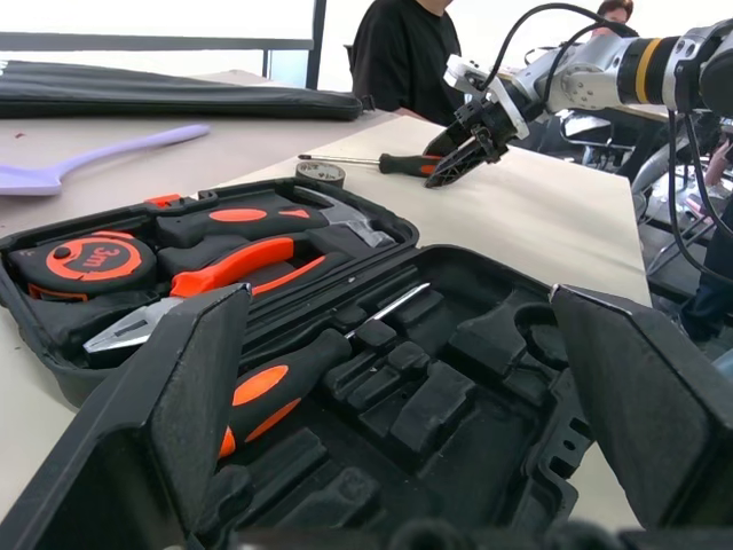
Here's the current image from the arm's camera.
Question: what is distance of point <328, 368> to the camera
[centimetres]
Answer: 21.1 centimetres

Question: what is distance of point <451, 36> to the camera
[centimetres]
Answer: 110.2 centimetres

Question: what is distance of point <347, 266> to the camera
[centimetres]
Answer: 27.2 centimetres

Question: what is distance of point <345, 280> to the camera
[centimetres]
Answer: 26.2 centimetres

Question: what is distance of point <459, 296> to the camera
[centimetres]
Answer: 30.1 centimetres

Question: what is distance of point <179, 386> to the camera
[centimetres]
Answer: 6.5 centimetres

